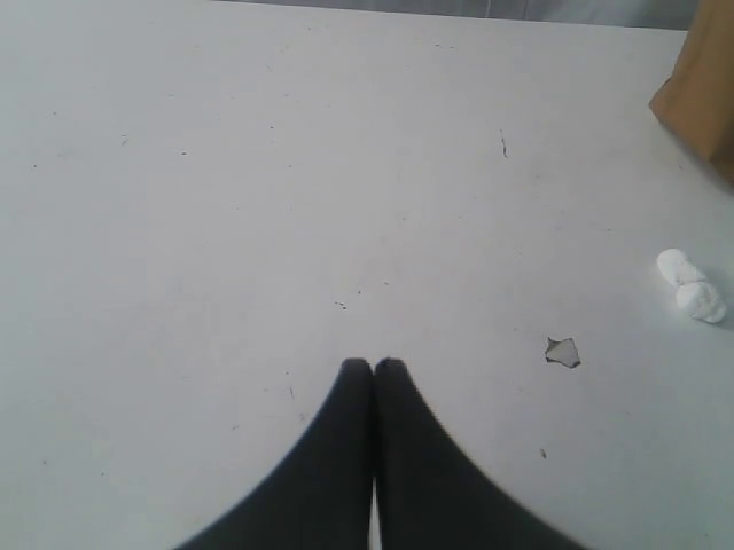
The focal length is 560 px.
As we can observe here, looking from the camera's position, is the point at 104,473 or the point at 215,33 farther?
the point at 215,33

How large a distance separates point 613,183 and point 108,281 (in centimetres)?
39.3

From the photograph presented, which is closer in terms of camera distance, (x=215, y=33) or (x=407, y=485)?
(x=407, y=485)

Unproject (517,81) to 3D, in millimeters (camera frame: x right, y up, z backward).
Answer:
(157, 173, -584)

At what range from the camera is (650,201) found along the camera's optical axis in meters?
0.454

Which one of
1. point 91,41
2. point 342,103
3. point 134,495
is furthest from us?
point 91,41

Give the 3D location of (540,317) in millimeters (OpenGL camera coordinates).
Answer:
(114, -44, -367)

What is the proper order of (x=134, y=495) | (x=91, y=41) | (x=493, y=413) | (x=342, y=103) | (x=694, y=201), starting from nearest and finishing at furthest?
(x=134, y=495) → (x=493, y=413) → (x=694, y=201) → (x=342, y=103) → (x=91, y=41)

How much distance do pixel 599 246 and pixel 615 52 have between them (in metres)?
0.327

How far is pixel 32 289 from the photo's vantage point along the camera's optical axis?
1.227ft

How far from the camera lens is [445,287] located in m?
0.384

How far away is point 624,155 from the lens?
1.634ft

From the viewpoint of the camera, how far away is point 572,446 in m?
0.307

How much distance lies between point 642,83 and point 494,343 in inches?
15.21

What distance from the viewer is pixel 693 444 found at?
1.017ft

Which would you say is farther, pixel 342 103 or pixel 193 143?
pixel 342 103

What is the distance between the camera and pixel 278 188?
1.489 ft

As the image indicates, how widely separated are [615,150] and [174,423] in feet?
1.372

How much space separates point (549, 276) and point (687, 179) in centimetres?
18.0

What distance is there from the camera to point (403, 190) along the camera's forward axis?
1.494 feet

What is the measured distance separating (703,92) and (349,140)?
28.9 cm

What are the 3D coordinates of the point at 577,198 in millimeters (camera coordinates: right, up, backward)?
(169, 41, -453)

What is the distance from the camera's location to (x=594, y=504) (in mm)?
286
